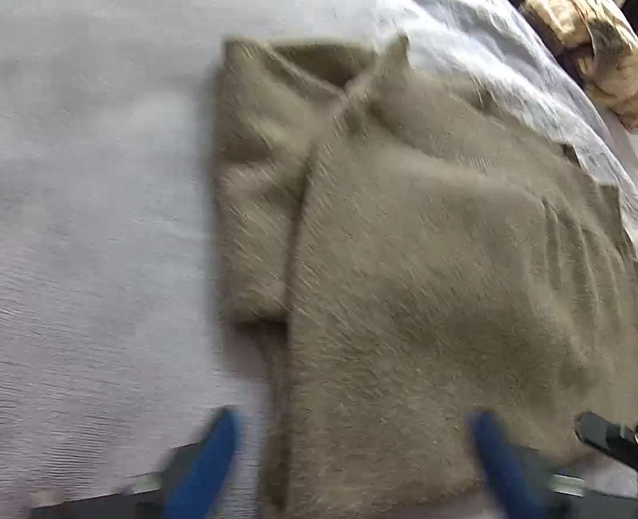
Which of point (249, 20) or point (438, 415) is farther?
point (249, 20)

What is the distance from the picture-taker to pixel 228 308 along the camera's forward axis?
13.9cm

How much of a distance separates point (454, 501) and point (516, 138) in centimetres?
28.4

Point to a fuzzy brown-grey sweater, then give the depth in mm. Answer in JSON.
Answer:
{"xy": [410, 266], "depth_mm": 171}

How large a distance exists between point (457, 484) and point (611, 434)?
0.449ft

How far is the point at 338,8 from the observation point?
0.799 feet

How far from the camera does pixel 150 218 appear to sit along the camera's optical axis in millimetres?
141

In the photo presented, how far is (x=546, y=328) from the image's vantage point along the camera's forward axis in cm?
21.6

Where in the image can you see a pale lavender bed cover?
(29, 208)

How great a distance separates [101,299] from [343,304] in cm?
9.7

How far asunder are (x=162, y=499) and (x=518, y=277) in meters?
0.231

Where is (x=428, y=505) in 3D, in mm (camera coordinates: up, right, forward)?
(-112, 49, 133)

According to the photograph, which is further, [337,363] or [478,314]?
[478,314]

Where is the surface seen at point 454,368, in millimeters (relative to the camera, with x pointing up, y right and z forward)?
(-53, 67, 165)

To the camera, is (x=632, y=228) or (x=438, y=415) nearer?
(x=438, y=415)

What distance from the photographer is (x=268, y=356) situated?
0.139m

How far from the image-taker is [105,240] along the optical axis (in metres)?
0.129

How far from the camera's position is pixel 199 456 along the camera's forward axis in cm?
7.8

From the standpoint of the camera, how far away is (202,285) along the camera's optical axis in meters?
0.140
